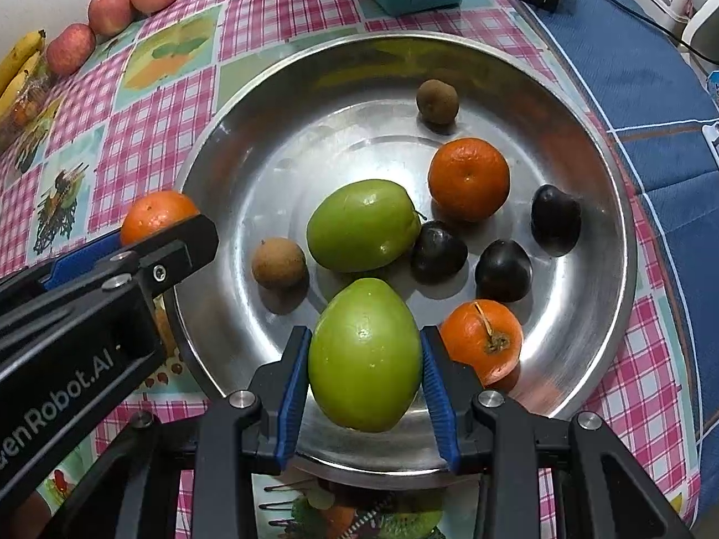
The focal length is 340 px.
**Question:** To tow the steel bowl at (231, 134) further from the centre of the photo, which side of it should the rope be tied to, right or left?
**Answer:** left

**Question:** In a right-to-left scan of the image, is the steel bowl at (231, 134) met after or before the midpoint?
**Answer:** after

